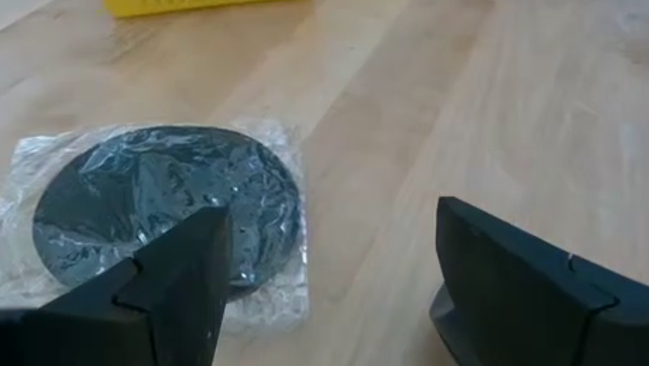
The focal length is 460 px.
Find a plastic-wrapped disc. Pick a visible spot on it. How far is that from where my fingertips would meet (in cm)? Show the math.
Where the fingertips would meet: pixel (331, 214), depth ≈ 11.0 cm
Plastic-wrapped disc: pixel (161, 171), depth ≈ 18.6 cm
Forward = object depth − fingertip depth = 18.6 − 11.0 = 7.6 cm
Right of the fingertips ≈ -6.2 cm
Down from the fingertips ≈ -0.4 cm
Straight-line distance = √(forward² + right² + down²) = √(7.6² + (-6.2)² + (-0.4)²) = 9.8 cm
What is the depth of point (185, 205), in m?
0.175
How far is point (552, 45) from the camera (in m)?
0.268
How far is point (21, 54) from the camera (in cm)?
24.8
